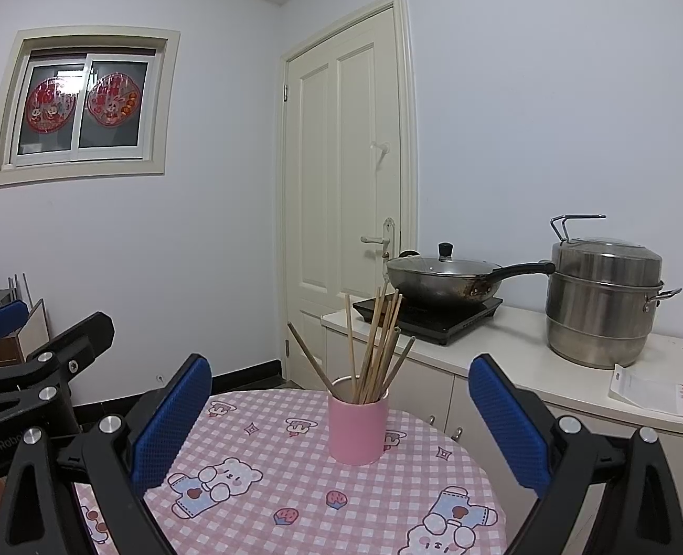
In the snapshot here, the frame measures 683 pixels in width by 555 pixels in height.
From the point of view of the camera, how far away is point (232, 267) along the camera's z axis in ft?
5.72

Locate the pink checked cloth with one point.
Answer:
(309,515)

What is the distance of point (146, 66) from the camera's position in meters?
1.26

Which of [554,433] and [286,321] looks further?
[286,321]

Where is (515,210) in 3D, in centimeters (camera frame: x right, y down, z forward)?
(53.3, -20.0, 87.8)

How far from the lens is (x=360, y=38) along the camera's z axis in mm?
1207

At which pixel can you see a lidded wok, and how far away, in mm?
(445, 280), 697 mm

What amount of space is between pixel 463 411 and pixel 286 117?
5.678 feet

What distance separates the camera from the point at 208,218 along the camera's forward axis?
1.61 meters

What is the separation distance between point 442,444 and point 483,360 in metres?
0.41

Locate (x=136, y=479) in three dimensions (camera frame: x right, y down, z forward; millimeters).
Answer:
(-50, 50, 56)

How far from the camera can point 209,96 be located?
58.21 inches

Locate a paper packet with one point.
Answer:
(650, 389)

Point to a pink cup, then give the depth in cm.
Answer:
[357,430], 38.4 cm

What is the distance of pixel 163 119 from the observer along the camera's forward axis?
1.35m

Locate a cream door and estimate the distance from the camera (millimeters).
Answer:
(345, 184), 1416 millimeters

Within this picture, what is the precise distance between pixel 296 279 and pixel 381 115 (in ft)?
3.27

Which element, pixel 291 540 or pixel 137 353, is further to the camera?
pixel 137 353

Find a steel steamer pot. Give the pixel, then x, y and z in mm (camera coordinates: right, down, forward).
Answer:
(603,305), at (475, 57, 447)

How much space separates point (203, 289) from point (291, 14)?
1794mm

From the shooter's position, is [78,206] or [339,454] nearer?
[339,454]

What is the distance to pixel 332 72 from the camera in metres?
1.38

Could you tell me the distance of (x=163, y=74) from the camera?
50.40 inches
